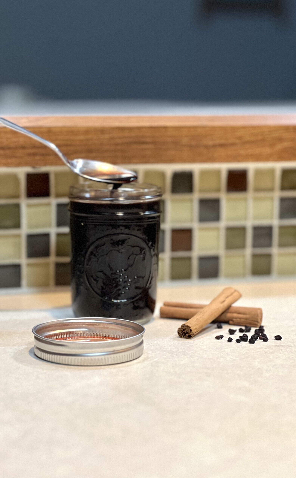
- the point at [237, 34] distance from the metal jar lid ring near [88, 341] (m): 0.335
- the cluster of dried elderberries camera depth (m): 0.619
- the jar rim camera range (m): 0.621
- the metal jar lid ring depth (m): 0.598
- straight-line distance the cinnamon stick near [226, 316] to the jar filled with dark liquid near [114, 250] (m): 0.105
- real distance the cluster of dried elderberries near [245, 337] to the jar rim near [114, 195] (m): 0.139
